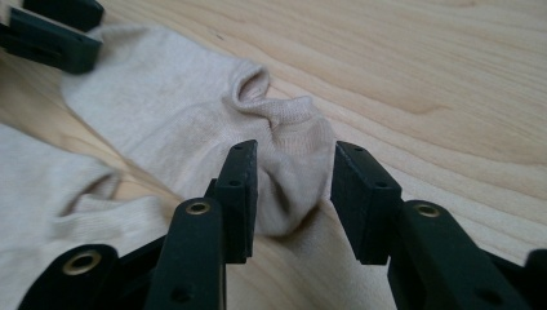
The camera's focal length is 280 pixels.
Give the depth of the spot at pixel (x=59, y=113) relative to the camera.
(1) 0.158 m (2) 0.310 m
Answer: 1
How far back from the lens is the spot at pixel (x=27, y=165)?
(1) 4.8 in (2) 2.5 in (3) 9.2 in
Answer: 1
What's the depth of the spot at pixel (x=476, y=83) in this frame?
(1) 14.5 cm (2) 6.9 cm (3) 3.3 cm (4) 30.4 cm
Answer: 1
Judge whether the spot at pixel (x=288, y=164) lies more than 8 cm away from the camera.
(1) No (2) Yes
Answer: 2
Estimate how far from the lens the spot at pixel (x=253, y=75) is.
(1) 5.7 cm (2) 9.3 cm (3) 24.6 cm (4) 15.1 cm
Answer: 4
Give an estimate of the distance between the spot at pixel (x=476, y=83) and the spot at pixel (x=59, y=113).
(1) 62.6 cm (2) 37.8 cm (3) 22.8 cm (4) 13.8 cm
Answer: 3
